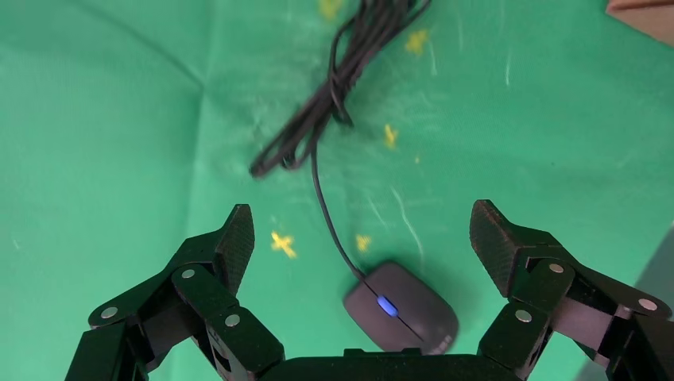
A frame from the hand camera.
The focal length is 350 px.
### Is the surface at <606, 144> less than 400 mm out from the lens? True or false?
true

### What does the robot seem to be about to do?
Possibly pick up the computer mouse

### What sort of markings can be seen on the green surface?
Small yellow marks, some cross-shaped, and pale scuffs

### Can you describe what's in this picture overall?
A dark computer mouse with a blue scroll wheel lies on a green surface, its black cable gathered into a bundle. An open black gripper reaches in from the bottom of the view, with a finger on either side of the mouse. Yellow marks and pale scuffs are scattered over the green surface, and part of a brown object shows in the top right corner.

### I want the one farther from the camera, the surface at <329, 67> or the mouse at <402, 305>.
the mouse at <402, 305>

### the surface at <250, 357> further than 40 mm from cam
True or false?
true

